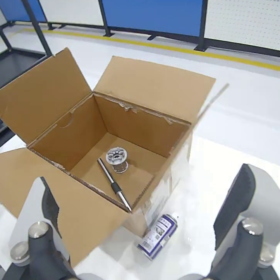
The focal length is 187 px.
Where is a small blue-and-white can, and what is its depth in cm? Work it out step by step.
Location: (158, 234)
Edge pixels: (144, 254), (172, 216)
Apparent size = √((172 − 144)² + (254 − 216)²) = 47 px
True size ≈ 9.5 cm
Depth = focal length × true size / apparent size = 187 × 9.5 / 47 = 37.8 cm
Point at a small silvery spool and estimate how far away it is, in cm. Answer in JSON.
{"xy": [117, 157], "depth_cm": 50.4}
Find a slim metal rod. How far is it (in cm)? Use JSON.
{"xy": [113, 185], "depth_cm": 48.7}
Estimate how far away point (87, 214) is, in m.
0.286
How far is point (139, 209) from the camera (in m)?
0.313
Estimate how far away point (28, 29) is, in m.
3.139
